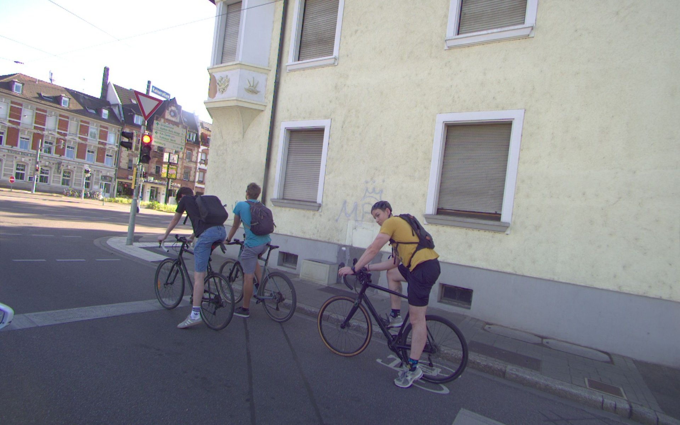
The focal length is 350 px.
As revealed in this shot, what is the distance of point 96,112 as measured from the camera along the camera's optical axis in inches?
2068

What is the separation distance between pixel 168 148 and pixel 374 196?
23.1 feet

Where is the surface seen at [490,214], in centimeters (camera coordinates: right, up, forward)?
(273, 14, 642)

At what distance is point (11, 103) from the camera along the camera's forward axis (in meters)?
43.5

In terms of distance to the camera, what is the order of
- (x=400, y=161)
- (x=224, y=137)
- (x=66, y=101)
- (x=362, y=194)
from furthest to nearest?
(x=66, y=101)
(x=224, y=137)
(x=362, y=194)
(x=400, y=161)

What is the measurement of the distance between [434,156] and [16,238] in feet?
34.0

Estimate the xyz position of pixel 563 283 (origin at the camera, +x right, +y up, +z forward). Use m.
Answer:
(3.56, -0.95, 5.61)

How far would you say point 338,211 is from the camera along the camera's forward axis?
7.91m

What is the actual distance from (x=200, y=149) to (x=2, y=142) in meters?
28.2

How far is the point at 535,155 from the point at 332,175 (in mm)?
4077

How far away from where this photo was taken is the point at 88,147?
51.0 meters

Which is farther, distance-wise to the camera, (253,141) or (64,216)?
(64,216)

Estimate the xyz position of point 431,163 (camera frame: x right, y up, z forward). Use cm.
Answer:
(175, 110, 682)

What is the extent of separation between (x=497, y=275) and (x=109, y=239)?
36.6 ft

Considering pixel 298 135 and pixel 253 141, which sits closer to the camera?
pixel 298 135

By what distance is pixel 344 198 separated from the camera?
7.85m

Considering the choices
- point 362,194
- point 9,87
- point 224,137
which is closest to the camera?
point 362,194

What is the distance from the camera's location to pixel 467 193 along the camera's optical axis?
261 inches

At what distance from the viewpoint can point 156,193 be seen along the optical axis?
65542 mm

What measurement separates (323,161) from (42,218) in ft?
43.1

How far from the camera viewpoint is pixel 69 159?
4938 centimetres

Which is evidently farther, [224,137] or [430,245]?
[224,137]

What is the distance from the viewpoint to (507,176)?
6.15 m
